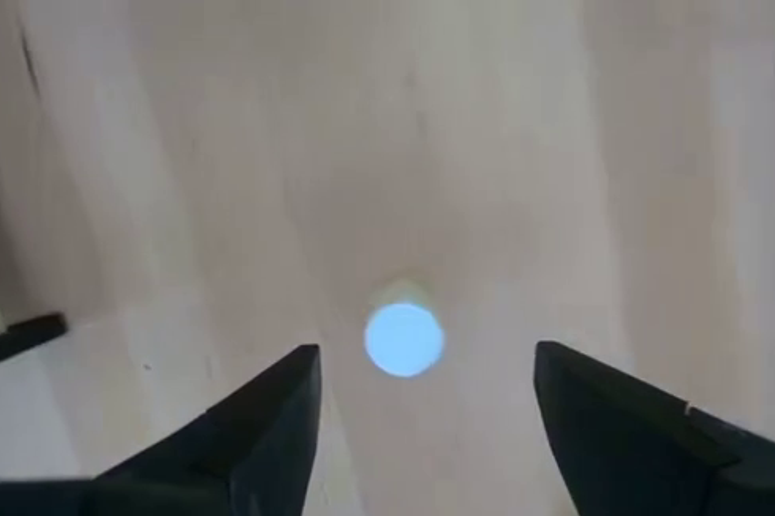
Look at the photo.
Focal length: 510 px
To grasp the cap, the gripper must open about 2.7 centimetres.
